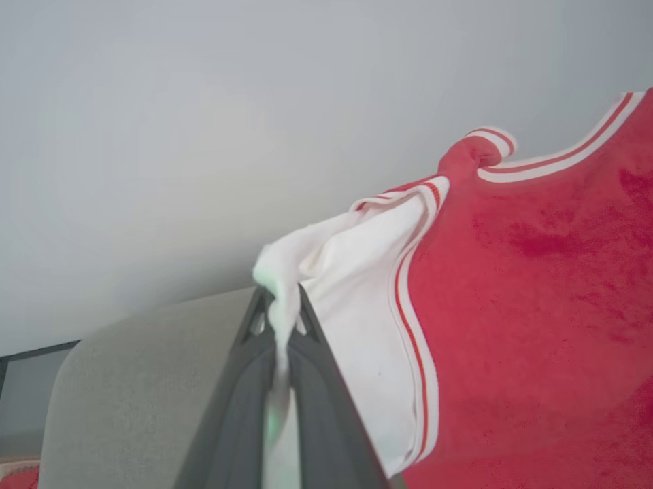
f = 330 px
### I'm wondering how far the spot at (289, 56) is from the spot at (107, 109). (Unit: cm)
Somewhere around 21.6 cm.

### I'm wondering how far the spot at (138, 181) is from the spot at (169, 390). (Unit: cm)
Somewhere around 28.2 cm.

### I'm wondering how far the spot at (317, 179) is from the spot at (613, 53). (Unit: cm)
Somewhere around 39.5 cm.

### How far is the spot at (317, 179) from where the picture was taken? (Unit: cm)
Approximately 50.1 cm.

